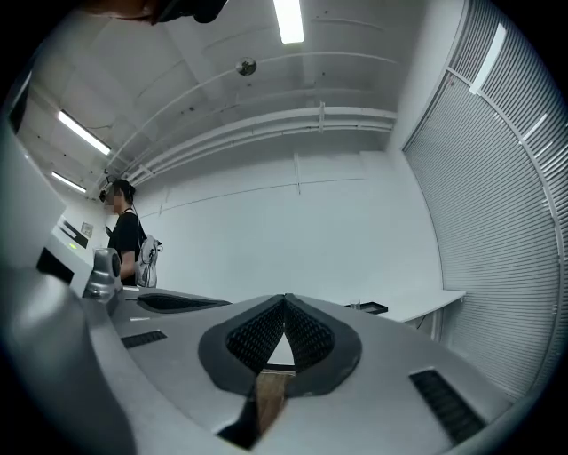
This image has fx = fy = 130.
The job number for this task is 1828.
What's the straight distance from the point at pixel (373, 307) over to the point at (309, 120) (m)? 1.97m
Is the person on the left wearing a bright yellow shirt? No, the person's shirt is black.
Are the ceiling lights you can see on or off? Switched on
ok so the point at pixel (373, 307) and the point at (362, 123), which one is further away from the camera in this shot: the point at (362, 123)
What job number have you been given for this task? The job number is 1828.
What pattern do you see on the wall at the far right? Narrow parallel ridges
